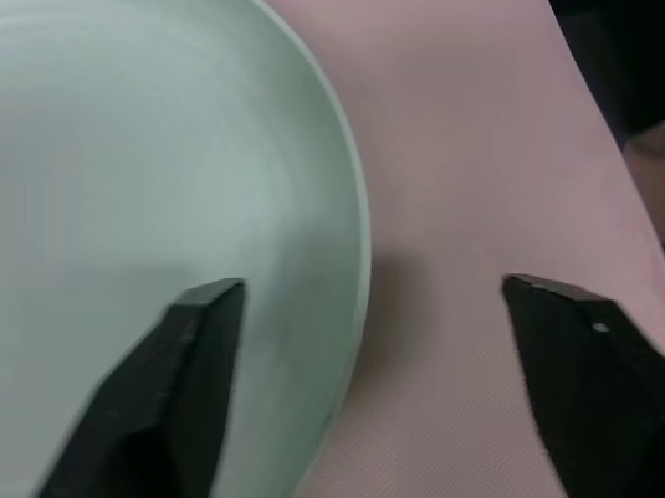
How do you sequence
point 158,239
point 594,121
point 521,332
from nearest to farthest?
1. point 521,332
2. point 158,239
3. point 594,121

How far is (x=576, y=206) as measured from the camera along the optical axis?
15.0 cm

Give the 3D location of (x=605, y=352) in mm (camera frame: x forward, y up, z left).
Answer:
(73, -15, -40)

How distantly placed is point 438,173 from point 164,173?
80 millimetres

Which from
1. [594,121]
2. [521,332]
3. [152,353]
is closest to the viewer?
[152,353]

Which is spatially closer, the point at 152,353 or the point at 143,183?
the point at 152,353

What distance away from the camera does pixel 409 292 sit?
136 millimetres

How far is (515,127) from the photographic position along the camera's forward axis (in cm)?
15.7

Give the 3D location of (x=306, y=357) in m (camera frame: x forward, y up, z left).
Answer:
(0.115, -0.025, 0.006)

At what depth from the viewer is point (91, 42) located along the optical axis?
14.4cm

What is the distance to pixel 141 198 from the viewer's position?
13.4cm

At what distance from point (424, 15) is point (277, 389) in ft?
0.430

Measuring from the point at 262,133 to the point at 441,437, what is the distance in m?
0.093

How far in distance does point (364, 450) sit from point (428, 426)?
17 millimetres

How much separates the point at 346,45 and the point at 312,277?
0.275ft

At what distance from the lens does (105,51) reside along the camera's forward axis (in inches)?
5.67

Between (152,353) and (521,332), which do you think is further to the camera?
(521,332)

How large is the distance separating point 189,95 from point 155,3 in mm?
28

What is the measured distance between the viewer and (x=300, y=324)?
0.393 ft

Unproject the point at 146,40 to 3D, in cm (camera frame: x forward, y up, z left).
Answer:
(14.3, 6.3, 5.6)

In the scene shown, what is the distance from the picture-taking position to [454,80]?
0.160 metres

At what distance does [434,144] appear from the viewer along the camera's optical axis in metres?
0.152

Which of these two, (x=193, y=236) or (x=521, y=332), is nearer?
(x=521, y=332)
